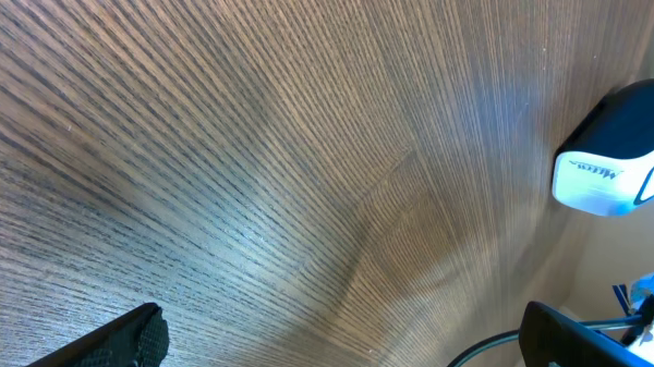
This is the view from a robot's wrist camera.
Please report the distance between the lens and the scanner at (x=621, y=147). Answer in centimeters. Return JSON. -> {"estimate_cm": 27.3}
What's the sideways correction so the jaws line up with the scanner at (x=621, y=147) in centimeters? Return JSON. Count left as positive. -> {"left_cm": -21.7}
